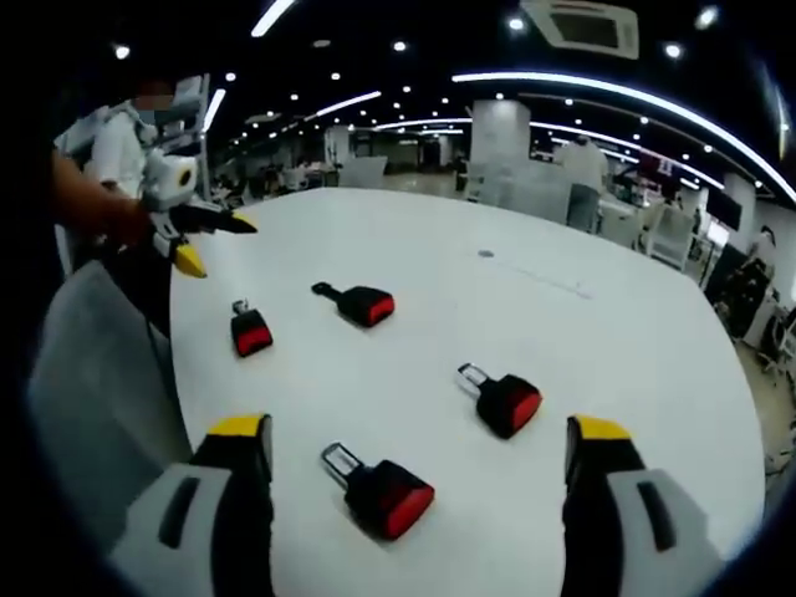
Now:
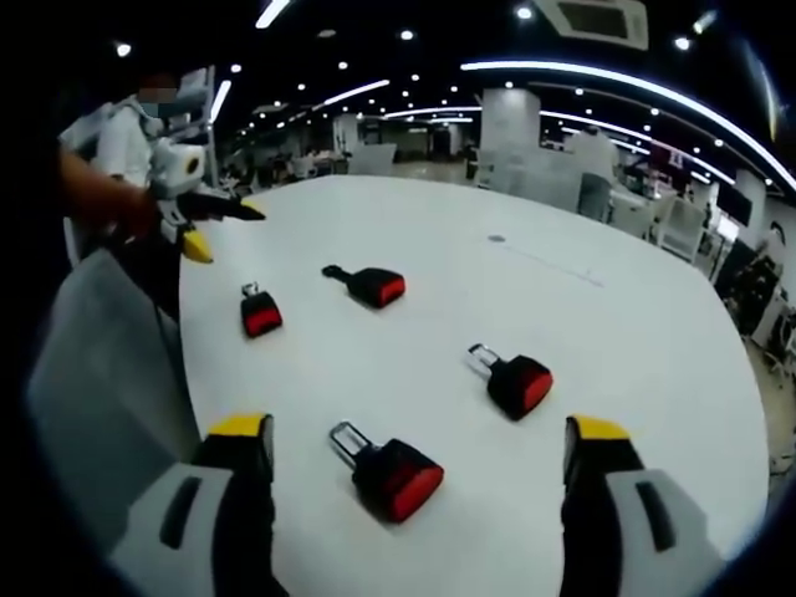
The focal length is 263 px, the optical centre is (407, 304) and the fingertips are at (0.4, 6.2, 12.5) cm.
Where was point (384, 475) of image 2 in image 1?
[376, 495]
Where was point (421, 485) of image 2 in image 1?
[412, 505]
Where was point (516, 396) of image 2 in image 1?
[505, 415]
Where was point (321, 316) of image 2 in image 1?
[311, 335]
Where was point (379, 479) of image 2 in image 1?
[372, 499]
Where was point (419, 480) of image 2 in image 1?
[411, 500]
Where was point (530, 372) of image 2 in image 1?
[519, 392]
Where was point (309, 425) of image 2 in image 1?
[301, 445]
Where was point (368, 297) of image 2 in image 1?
[358, 316]
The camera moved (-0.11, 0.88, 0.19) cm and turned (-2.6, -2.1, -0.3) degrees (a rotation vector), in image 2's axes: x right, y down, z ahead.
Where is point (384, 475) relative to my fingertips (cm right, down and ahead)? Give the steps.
Match in image 1: (376, 495)
Lens distortion: too large to triangulate
Depth ~ 14.0 cm
Right of the camera ~ -1.5 cm
Down from the camera ~ 10.8 cm
From the fingertips = (right, down, depth) - fingertips = (-1.5, 10.8, 14.0) - (0.4, 6.2, 12.5) = (-1.9, 4.6, 1.5) cm
Between the fingers? no
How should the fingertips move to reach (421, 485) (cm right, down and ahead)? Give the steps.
Match in image 1: (412, 505)
Lens distortion: too large to triangulate
Depth ~ 13.7 cm
Right of the camera ~ 0.9 cm
Down from the camera ~ 11.4 cm
From the fingertips = (right, down, depth) - fingertips = (0.9, 11.4, 13.7) - (0.4, 6.2, 12.5) = (0.5, 5.2, 1.2) cm
Between the fingers? no
